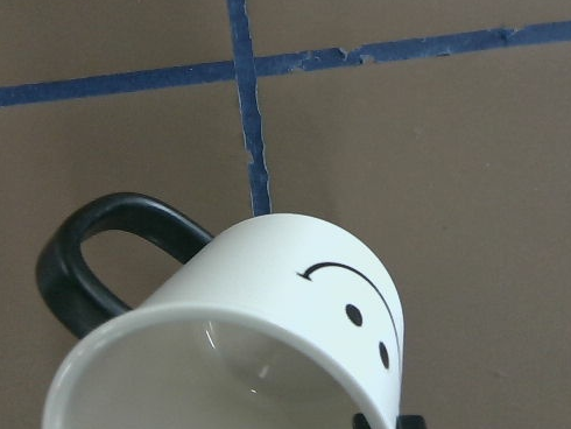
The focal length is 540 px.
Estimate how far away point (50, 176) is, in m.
0.273
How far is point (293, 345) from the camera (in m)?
0.124
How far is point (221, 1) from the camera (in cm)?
26.6
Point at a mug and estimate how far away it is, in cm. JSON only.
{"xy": [268, 329], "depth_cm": 12.4}
